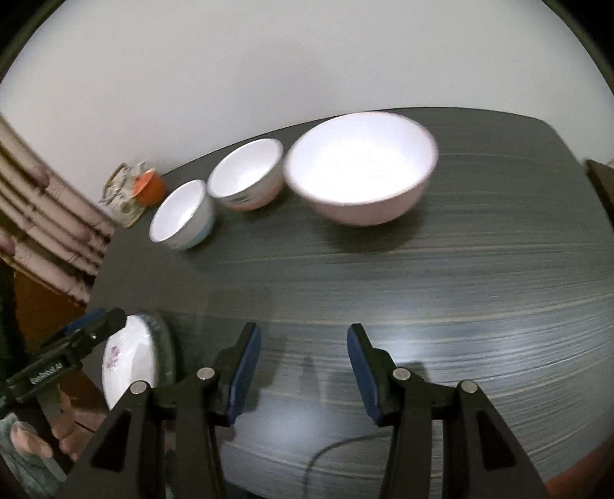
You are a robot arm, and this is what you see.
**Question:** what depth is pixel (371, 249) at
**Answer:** 251 millimetres

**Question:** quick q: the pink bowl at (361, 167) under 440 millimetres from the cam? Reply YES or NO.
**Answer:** YES

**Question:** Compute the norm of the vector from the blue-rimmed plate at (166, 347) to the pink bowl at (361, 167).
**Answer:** 337 millimetres

